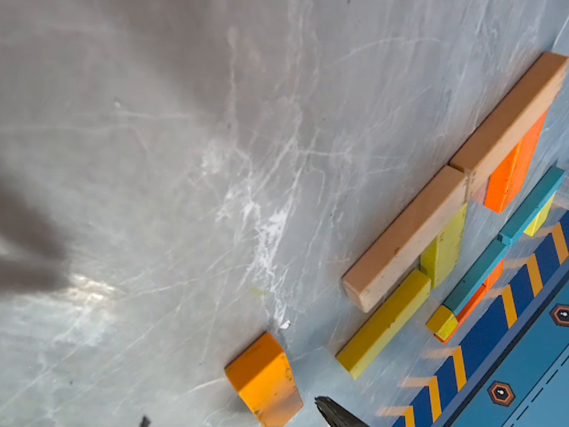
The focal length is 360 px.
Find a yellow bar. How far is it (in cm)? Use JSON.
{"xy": [372, 337], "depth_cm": 26.5}
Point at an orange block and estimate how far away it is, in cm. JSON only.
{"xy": [260, 376], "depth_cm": 17.2}
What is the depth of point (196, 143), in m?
0.098
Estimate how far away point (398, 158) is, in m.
0.172
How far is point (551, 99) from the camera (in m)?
0.224
